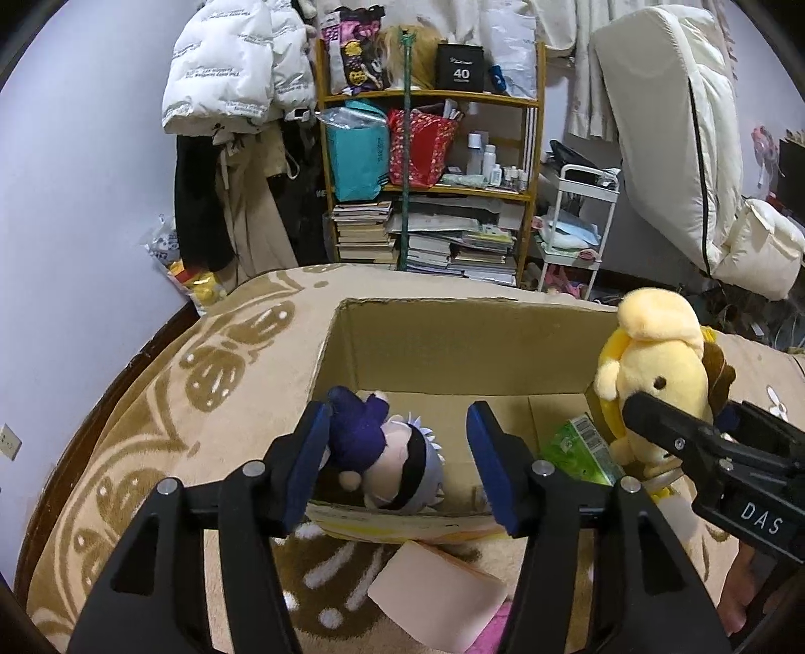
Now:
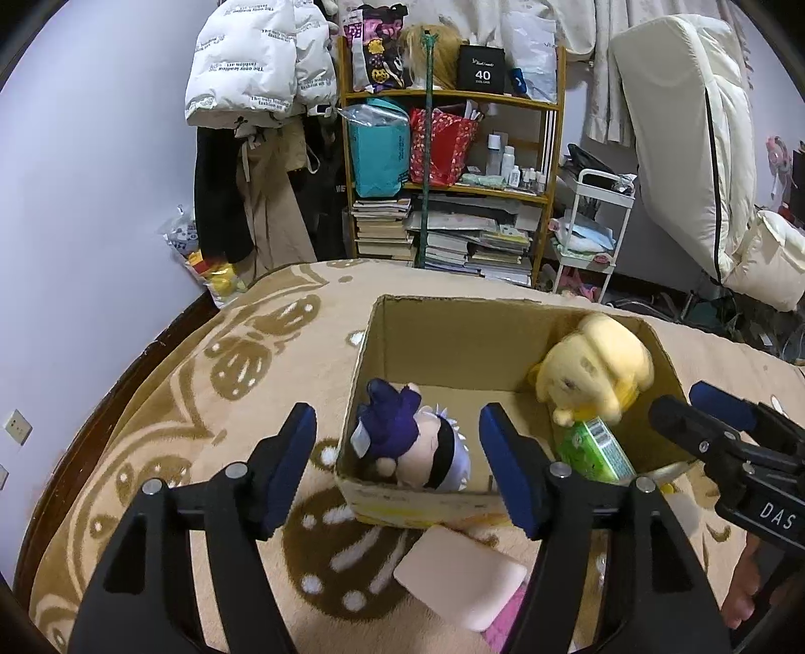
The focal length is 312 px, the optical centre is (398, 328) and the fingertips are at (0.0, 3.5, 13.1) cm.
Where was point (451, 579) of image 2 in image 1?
[425, 600]
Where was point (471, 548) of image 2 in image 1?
[447, 566]
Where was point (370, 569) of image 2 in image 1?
[345, 586]
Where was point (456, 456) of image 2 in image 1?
[428, 467]
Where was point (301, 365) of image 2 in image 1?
[274, 373]
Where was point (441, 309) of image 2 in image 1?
[408, 311]
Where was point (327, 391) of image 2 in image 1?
[299, 398]
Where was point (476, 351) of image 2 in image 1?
[450, 354]
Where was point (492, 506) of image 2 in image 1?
[463, 525]
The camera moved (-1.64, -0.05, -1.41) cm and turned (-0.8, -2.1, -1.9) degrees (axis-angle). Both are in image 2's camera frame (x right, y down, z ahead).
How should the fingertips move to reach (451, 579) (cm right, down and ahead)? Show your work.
In image 1: (425, 600)
Lens distortion: too large to triangulate
Depth by eye: about 13.4 cm
Right of the camera: about 3.1 cm
Down from the camera: about 14.5 cm
Offset = (right, down, depth) - fingertips = (3.1, 14.5, 13.4) - (0.0, 3.5, 13.1) = (3.1, 11.0, 0.3) cm
Between the fingers? no
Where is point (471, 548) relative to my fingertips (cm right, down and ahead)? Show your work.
In image 1: (447, 566)
Lens distortion: too large to triangulate
Depth by eye: about 14.5 cm
Right of the camera: about 4.3 cm
Down from the camera: about 12.9 cm
Offset = (right, down, depth) - fingertips = (4.3, 12.9, 14.5) - (0.0, 3.5, 13.1) = (4.3, 9.4, 1.4) cm
Between the fingers? no
